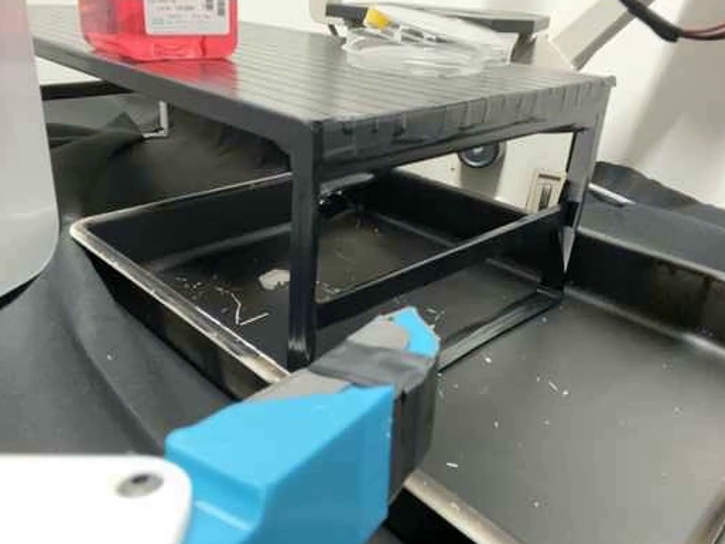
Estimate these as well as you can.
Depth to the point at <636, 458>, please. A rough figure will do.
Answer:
30 centimeters.
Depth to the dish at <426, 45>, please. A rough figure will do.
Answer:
35 centimeters.
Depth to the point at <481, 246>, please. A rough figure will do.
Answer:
34 centimeters.
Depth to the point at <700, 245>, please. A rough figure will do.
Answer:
53 centimeters.
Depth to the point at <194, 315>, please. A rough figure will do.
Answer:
31 centimeters.
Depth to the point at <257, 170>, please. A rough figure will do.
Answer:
63 centimeters.
